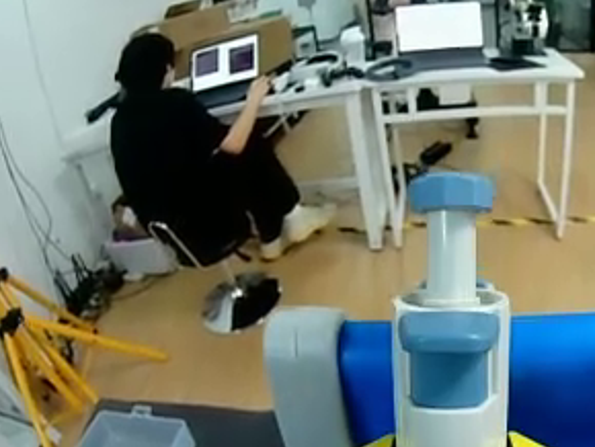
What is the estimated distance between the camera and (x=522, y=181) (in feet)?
6.774

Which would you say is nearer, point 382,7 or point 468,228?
point 468,228

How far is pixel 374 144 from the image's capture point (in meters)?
1.709

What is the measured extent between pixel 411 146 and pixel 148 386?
210.6 centimetres

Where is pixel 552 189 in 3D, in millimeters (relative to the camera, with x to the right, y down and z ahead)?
(1272, -200, 1932)

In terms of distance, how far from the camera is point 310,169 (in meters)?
2.824

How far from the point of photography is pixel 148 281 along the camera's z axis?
2219 mm

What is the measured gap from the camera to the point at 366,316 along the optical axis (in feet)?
5.132

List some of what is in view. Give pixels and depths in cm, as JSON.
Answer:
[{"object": "pipette", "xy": [450, 390], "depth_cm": 6.9}]

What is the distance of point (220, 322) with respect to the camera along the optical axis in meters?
1.742

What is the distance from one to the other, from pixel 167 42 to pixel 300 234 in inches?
40.29

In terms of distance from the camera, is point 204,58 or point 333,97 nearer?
point 333,97

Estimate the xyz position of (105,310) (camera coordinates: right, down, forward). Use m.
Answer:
(-1.051, 0.407, 2.134)

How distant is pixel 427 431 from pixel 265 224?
1.851m

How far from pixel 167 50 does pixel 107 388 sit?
4.292 feet

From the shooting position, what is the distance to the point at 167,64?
55.39 inches

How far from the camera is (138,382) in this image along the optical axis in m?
1.627
